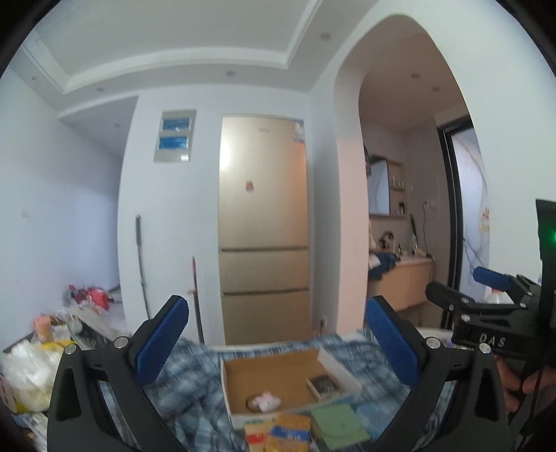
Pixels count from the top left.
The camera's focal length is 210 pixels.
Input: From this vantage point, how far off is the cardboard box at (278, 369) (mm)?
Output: ~430 mm
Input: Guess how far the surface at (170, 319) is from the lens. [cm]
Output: ~8.7 cm
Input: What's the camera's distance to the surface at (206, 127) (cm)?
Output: ~160.0 cm
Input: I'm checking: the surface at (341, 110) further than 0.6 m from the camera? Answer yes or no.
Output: yes
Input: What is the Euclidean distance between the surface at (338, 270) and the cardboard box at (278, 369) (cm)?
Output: ~106.4 cm
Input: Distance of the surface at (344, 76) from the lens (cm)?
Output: ~126.6 cm
